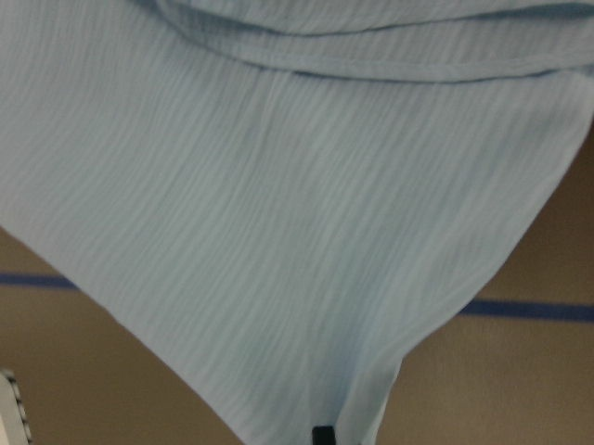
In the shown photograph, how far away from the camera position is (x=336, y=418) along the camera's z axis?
183mm

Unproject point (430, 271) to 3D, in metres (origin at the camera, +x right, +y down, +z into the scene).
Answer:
(0.062, 0.024, 0.203)

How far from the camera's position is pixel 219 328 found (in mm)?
227

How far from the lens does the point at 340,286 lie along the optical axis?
0.21m

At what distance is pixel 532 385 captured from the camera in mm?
230

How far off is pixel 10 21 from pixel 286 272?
8.48 inches

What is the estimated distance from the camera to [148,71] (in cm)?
23.7

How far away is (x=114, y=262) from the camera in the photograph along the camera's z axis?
0.26 meters

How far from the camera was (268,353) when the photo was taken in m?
0.21

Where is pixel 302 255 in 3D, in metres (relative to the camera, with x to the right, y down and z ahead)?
(0.002, 0.018, 0.225)

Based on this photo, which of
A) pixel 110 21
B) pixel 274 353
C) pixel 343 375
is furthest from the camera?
pixel 110 21

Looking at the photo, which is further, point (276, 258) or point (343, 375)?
point (276, 258)

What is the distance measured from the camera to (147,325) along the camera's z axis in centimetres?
24.2

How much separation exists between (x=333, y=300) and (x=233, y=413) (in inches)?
2.88

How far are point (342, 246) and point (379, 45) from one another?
0.10 m

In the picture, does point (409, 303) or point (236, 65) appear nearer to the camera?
point (409, 303)

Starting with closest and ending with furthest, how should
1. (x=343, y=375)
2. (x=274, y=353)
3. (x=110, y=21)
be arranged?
(x=343, y=375) → (x=274, y=353) → (x=110, y=21)

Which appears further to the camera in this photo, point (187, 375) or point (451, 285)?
point (187, 375)

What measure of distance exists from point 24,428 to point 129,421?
10.2cm

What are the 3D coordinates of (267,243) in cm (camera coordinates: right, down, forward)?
(-1.7, 1.2, 23.4)

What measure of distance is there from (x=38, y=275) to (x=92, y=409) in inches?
4.24

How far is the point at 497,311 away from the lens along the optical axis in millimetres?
224
